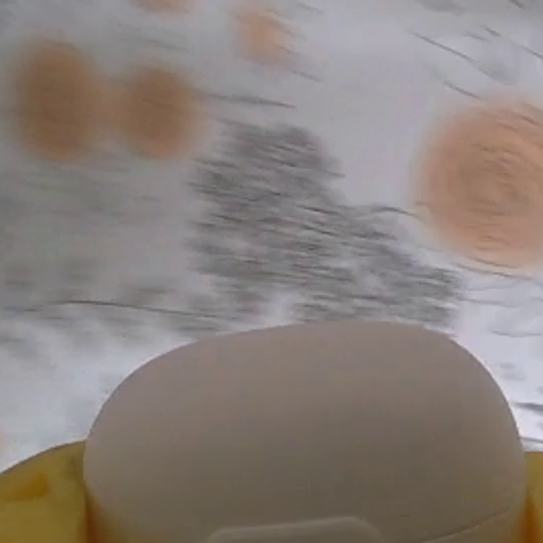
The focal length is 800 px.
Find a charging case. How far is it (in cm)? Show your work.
Pixel: (308, 491)
Opposite edges: (88, 501), (523, 501)
Apparent size = 523 − 88 = 435 px
Real size ≈ 4.2 cm
Distance = focal length × real size / apparent size = 800 × 4.2 / 435 = 7.7 cm
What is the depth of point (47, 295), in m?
0.270
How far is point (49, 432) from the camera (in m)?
0.277
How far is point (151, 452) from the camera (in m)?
0.079
